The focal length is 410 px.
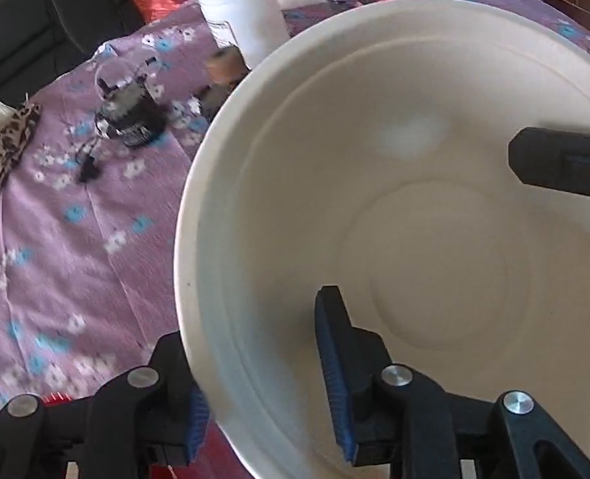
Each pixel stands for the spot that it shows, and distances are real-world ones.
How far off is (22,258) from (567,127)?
488mm

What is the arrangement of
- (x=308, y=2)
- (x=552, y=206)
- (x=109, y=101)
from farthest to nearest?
(x=308, y=2) → (x=109, y=101) → (x=552, y=206)

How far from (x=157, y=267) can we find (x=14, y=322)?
17.8cm

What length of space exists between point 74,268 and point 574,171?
399 millimetres

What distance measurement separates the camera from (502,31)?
0.335 ft

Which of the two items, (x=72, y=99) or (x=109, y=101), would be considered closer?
(x=109, y=101)

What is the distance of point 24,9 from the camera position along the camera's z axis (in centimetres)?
98.9

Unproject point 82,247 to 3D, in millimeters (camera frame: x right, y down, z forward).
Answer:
(-213, 13, 370)

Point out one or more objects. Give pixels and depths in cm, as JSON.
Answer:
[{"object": "deep white bowl", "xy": [437, 249], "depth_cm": 13.9}]

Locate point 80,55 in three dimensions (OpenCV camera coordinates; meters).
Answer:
(-0.745, -0.623, 1.159)

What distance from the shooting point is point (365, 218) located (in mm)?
136

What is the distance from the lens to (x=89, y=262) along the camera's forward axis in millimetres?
358

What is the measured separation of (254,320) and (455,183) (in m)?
0.088

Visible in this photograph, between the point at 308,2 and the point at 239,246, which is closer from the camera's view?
the point at 239,246

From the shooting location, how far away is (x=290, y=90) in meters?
0.105

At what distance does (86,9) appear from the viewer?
3.491ft

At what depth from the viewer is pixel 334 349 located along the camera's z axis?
90 mm

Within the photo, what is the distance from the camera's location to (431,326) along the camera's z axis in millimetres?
136
